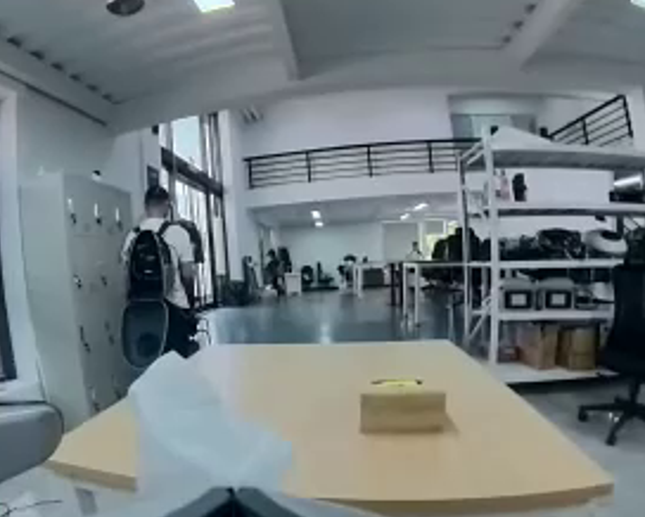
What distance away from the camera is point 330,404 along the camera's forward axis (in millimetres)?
793

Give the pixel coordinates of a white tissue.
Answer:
[193, 416]

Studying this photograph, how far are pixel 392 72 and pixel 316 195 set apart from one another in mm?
2384

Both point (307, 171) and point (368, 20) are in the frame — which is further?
point (307, 171)

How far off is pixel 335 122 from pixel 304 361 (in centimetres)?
453.3

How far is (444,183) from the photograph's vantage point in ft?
16.88

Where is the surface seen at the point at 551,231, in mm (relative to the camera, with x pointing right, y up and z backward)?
(1766, 242, -2679)

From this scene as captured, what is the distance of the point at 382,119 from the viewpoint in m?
5.08

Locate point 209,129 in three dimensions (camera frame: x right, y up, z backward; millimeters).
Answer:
(-1555, 1904, -4934)

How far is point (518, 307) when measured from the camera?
102.60 inches

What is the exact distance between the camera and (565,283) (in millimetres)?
2593

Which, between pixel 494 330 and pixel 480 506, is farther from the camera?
pixel 494 330

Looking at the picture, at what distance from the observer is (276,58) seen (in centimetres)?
286.2

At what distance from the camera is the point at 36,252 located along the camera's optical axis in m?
1.88

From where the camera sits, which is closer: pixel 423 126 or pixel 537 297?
pixel 537 297

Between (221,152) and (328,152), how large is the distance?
4.917 ft

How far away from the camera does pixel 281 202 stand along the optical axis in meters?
5.16

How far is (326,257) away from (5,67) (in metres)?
4.63
